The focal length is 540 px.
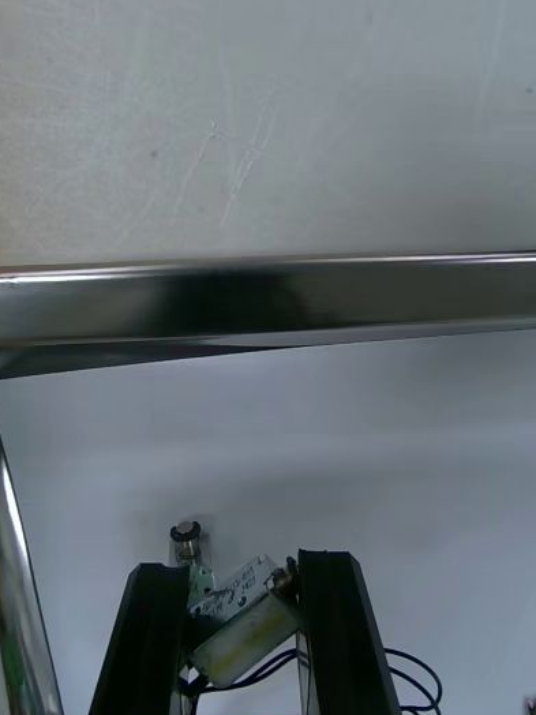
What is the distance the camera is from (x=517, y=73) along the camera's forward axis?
0.353 ft

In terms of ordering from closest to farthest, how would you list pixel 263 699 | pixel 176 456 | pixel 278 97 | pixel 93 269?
1. pixel 93 269
2. pixel 278 97
3. pixel 176 456
4. pixel 263 699

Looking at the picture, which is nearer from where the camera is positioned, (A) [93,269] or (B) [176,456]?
(A) [93,269]

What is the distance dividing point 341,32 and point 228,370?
0.237 feet

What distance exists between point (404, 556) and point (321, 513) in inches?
1.07

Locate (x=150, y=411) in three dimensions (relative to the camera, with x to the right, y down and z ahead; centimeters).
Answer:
(-2.6, 1.2, 11.9)

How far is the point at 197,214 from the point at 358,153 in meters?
0.035

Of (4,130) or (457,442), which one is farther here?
(457,442)

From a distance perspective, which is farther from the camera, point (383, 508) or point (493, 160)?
point (383, 508)

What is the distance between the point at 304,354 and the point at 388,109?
0.054 meters

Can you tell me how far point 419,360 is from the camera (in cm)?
12.4

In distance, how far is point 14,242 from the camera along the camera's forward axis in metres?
0.105

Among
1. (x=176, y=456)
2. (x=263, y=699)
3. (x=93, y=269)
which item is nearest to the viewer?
(x=93, y=269)

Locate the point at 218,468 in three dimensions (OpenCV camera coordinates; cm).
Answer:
(-1.2, 2.6, 12.7)

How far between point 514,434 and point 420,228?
58mm

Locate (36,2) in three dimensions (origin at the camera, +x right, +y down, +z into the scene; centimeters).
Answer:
(-4.2, -6.5, 9.1)

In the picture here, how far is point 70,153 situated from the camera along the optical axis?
0.101 metres

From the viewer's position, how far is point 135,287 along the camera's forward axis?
0.081m

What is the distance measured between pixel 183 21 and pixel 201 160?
0.083ft

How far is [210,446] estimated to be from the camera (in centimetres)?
12.4

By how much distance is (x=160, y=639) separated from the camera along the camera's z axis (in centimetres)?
8.5

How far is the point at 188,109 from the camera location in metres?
0.101

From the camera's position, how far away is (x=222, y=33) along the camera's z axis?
0.320ft
